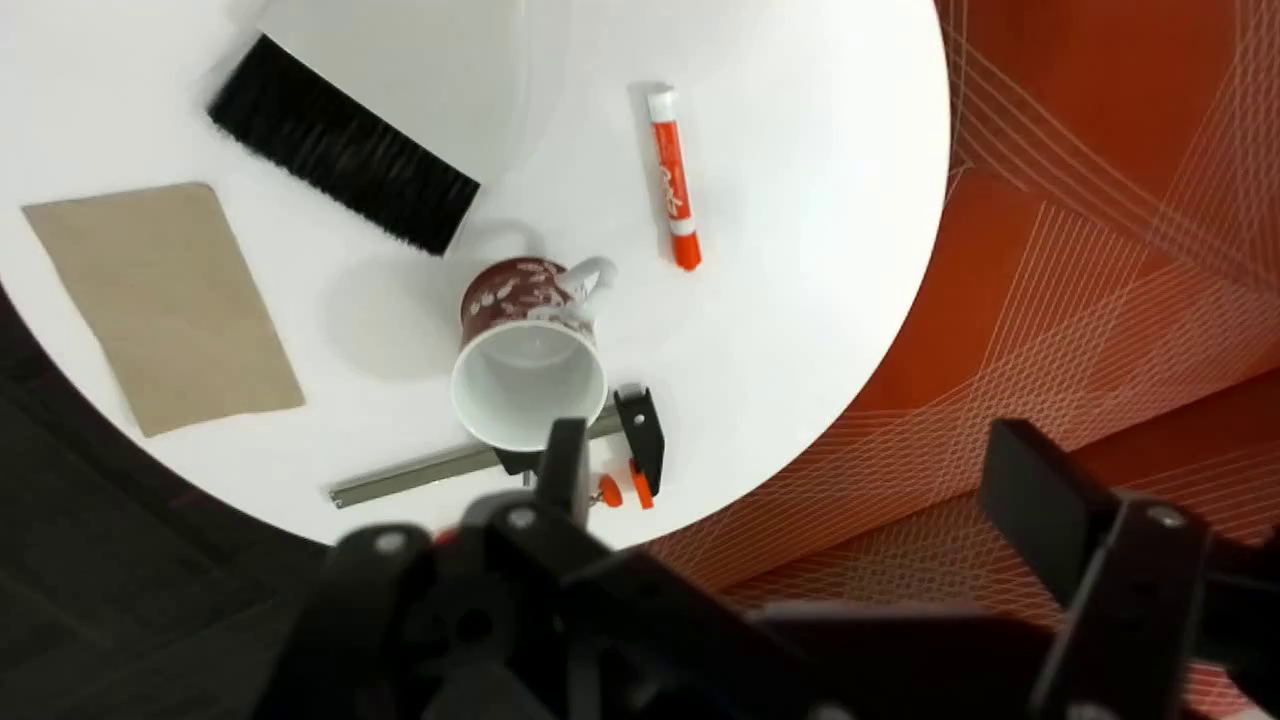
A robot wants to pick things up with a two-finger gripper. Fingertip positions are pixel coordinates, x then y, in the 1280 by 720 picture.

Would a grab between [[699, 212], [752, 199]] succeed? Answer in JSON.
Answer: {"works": false, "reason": "misses"}

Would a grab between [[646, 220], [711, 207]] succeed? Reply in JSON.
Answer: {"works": true}

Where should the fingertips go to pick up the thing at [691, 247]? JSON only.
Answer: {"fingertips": [[645, 190], [700, 177]]}

